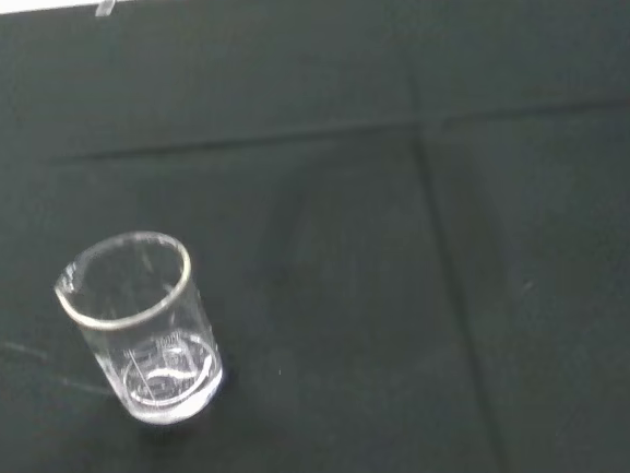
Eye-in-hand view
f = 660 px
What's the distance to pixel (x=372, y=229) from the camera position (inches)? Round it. 19 inches
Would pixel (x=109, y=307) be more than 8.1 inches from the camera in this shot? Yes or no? yes
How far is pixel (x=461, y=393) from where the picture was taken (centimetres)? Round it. 38 centimetres
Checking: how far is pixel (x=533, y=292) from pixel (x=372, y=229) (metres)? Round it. 0.12 metres
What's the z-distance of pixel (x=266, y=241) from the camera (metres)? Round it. 0.49 metres
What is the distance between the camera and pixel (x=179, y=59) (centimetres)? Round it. 71 centimetres
